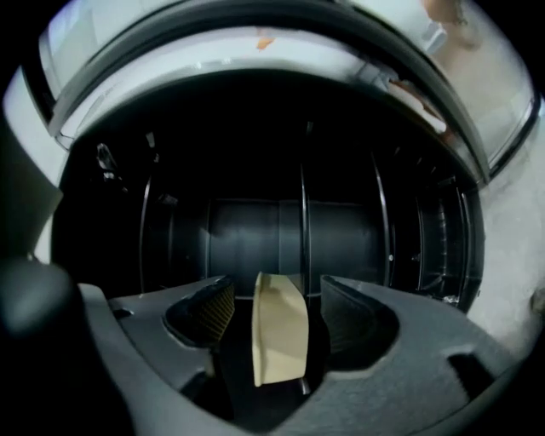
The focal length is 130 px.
[request] Is the point at x=222, y=198 less than 20 cm away from where the picture was taken?
A: No
B: Yes
[reply] A
[request] Where along the depth axis is the point at x=324, y=256, counting from the camera?
A: 35.1 cm
B: 112.4 cm
C: 201.2 cm
D: 62.8 cm
[reply] A
[request] What depth does the camera see the point at x=235, y=220 at?
A: 9.2 cm
B: 36.5 cm
C: 18.3 cm
[reply] B
[request] Please compute the straight-line distance between the point at x=222, y=198 and the point at x=203, y=269.
A: 10.4 cm
B: 15.0 cm
C: 21.7 cm
[reply] C
[request] Find the depth of the point at x=205, y=269.
A: 19.5 cm
B: 33.5 cm
C: 11.4 cm
[reply] B
[request] How far from the camera would you say the point at x=203, y=269 is?
A: 17.6 cm
B: 63.3 cm
C: 33.4 cm
[reply] C
[request] I'd like the distance from the camera to the point at x=220, y=254.
A: 94.1 cm
B: 57.2 cm
C: 155.0 cm
D: 34.7 cm
[reply] D
[request] Looking at this photo, what's the depth of the point at x=209, y=238?
A: 11.4 cm
B: 20.0 cm
C: 61.6 cm
D: 35.1 cm
[reply] D
